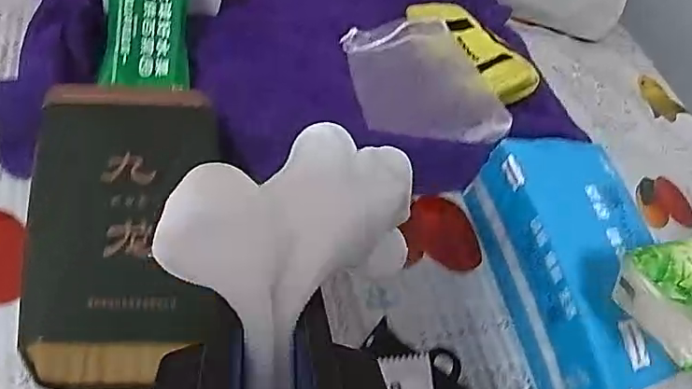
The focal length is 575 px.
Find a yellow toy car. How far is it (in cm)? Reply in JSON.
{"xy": [488, 50], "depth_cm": 39.9}
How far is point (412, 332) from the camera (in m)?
0.274
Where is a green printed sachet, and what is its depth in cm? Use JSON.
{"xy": [142, 30], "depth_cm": 32.4}
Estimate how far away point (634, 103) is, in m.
0.470
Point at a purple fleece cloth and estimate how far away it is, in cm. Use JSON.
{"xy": [274, 12], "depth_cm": 41.2}
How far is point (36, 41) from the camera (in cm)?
29.3
